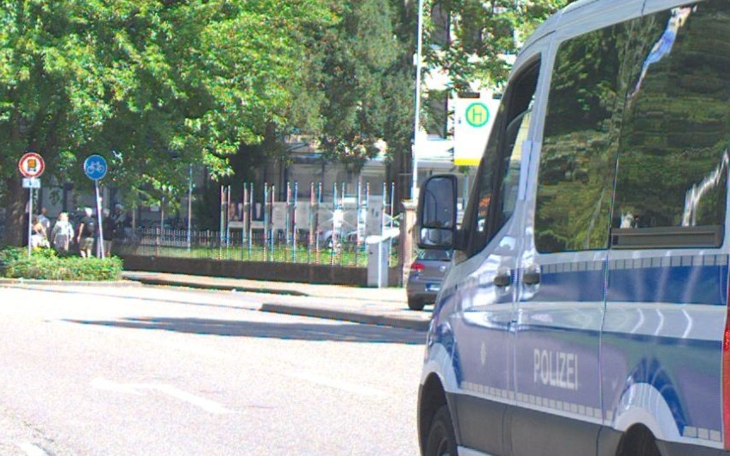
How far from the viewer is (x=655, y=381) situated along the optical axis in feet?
30.6

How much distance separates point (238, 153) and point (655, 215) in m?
63.0

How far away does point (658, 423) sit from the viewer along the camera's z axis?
31.0 ft

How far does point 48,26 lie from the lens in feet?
229

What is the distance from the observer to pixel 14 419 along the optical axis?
20938 mm

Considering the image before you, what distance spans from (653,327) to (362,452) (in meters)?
8.97

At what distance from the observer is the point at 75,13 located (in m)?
71.2

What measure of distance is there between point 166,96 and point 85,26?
8.71ft

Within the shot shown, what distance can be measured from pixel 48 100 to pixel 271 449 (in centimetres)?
5159

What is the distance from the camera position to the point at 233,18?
2854 inches

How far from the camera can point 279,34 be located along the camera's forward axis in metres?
72.5

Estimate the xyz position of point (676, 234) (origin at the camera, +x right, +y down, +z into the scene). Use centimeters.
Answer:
(97, 2, 929)

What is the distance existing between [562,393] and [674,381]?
164cm

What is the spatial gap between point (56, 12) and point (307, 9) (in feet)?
26.1

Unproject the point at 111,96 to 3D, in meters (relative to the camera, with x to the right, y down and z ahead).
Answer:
(-5.97, -3.08, 69.46)

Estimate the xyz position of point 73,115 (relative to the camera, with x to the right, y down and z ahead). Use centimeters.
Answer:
(-721, -279, 7302)

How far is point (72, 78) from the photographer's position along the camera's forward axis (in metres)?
70.8

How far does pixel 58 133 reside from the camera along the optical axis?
7513 centimetres
